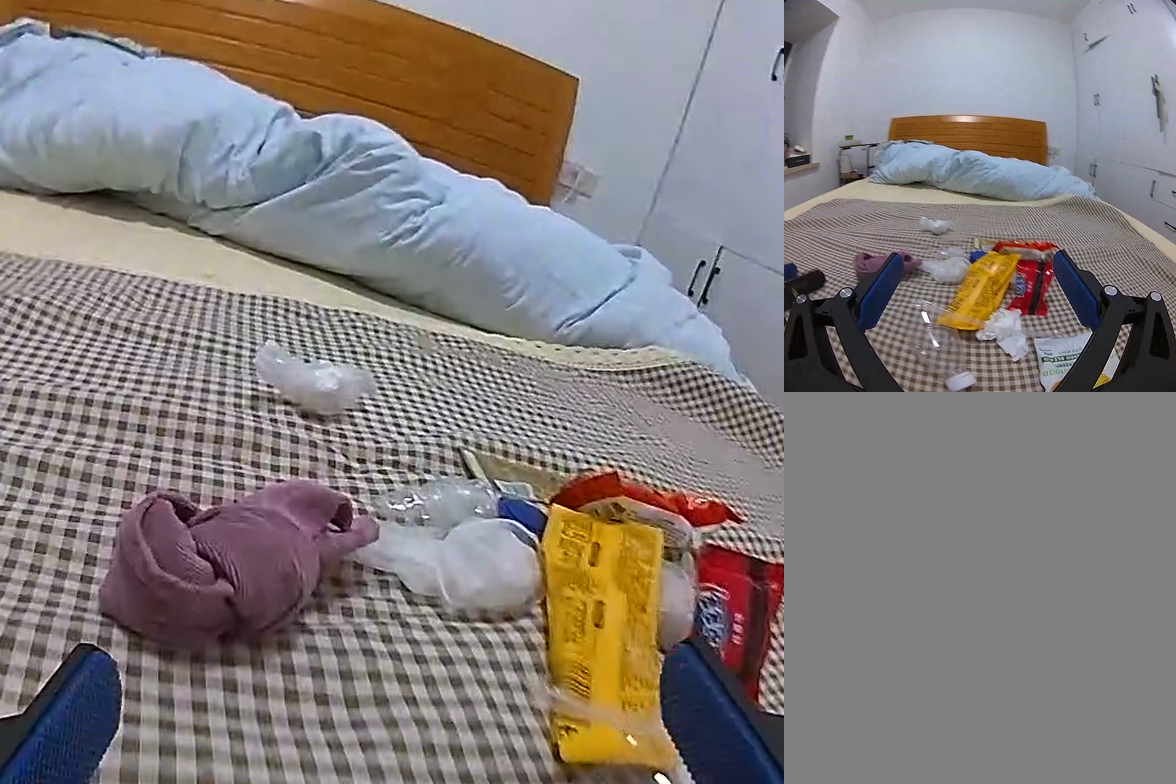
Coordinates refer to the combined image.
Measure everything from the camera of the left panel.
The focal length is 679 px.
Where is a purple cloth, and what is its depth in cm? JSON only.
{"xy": [231, 560], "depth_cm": 25.6}
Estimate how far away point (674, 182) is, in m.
2.03
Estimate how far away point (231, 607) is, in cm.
25.5
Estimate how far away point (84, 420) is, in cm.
39.7
